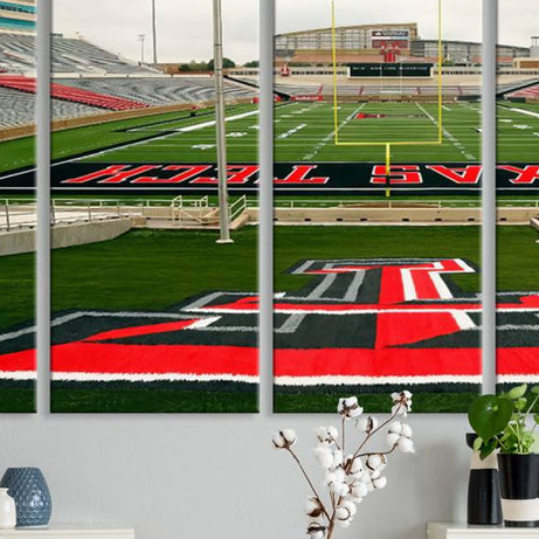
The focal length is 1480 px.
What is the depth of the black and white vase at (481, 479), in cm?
501.2
